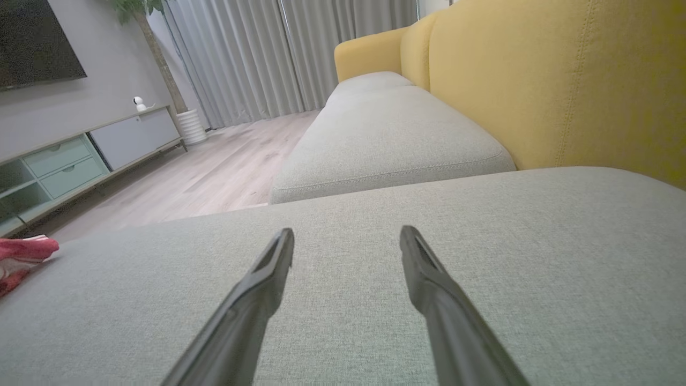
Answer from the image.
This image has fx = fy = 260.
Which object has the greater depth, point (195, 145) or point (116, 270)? Point (195, 145).
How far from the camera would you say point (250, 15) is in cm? 306.3 centimeters.
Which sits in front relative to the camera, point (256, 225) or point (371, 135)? Point (256, 225).
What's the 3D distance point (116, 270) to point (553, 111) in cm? 72.5 centimeters.
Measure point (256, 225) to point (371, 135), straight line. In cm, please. 41.9 centimeters.
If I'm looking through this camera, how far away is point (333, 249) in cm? 28.5 centimeters.
